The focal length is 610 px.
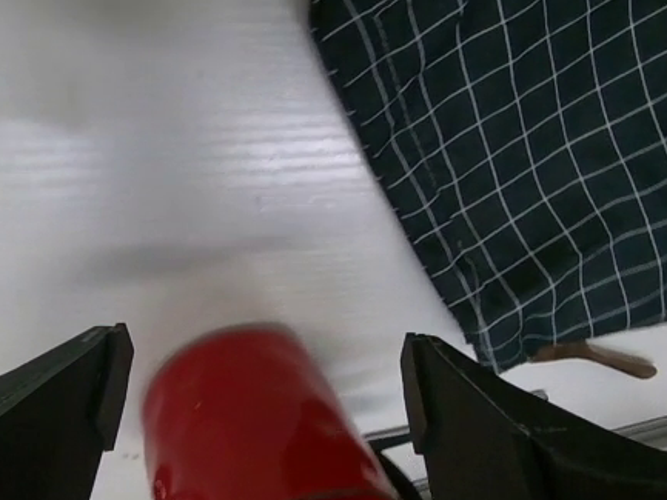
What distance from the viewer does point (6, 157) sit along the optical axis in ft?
0.559

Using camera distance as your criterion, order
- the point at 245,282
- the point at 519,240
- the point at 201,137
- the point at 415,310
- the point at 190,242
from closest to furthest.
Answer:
the point at 201,137
the point at 190,242
the point at 245,282
the point at 519,240
the point at 415,310

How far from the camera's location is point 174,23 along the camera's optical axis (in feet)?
0.558

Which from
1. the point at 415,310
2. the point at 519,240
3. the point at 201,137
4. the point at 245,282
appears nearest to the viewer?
the point at 201,137

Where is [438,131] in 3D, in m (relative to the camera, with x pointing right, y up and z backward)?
(0.037, 0.042, -0.221)

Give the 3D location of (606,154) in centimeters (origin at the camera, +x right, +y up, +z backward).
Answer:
(10.9, 3.8, -25.2)

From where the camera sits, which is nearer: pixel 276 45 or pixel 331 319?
pixel 276 45

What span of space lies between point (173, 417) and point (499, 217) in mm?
152

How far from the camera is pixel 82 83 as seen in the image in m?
0.168

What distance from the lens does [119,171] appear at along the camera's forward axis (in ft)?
0.615

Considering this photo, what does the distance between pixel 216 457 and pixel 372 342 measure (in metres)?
0.111

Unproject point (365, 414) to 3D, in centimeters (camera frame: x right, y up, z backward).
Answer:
(1.7, -8.9, -32.4)

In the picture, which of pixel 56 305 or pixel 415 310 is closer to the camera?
pixel 56 305

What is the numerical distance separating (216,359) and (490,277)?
12.2cm

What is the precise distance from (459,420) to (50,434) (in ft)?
0.244

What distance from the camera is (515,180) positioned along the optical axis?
0.244 m

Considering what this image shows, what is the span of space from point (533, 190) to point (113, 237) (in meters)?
0.163

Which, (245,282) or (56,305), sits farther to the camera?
(245,282)

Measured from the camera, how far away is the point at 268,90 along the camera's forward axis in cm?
19.4

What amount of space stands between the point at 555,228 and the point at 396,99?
10.0cm

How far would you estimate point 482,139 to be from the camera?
0.229 metres

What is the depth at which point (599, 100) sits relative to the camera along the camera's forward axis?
0.237 meters

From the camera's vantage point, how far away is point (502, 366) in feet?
0.987
